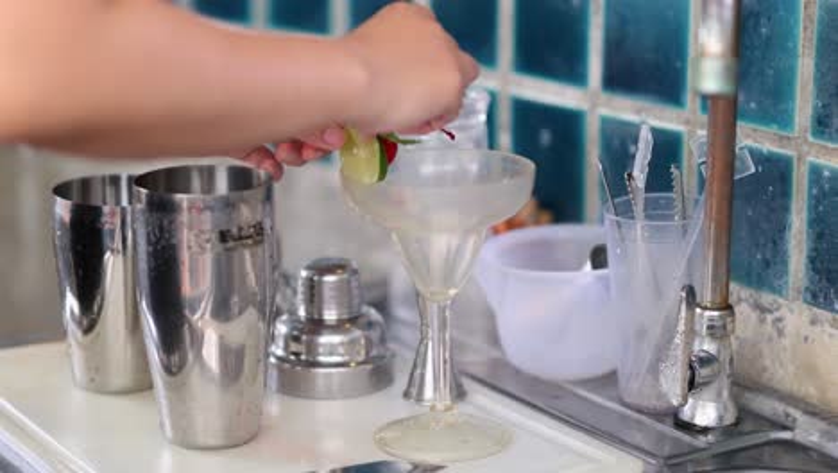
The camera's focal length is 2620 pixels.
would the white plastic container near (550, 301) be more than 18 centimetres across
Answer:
no
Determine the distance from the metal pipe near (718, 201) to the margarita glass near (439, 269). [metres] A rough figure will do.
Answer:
Best guess: 0.18 metres.
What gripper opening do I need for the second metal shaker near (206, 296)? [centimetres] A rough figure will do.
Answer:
I'd say 8 centimetres.
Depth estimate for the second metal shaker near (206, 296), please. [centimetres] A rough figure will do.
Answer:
Maybe 158 centimetres.
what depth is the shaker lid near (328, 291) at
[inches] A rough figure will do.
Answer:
Roughly 67 inches.
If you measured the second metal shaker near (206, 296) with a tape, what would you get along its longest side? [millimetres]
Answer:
170 millimetres, roughly.
